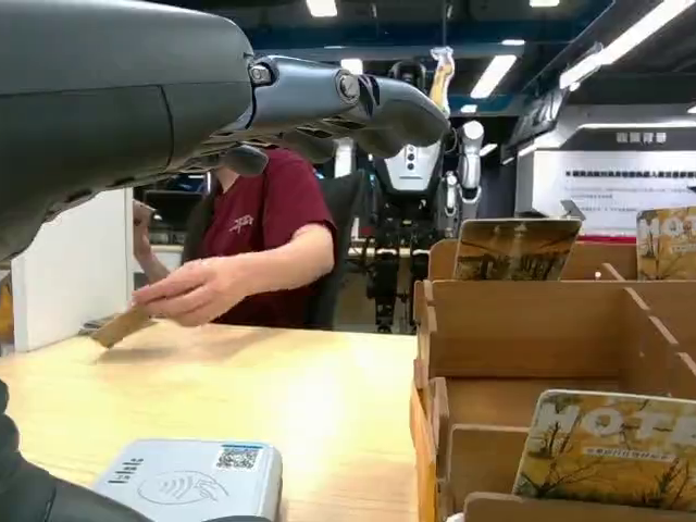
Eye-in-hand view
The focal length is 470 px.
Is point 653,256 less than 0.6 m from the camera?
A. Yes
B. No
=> A
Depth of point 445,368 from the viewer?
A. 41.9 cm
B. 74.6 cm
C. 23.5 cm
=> C
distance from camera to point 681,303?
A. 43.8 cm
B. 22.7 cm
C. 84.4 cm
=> B
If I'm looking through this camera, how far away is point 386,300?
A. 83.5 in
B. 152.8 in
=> A
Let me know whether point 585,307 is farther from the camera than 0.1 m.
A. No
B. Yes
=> B
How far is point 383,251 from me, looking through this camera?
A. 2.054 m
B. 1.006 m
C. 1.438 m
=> A
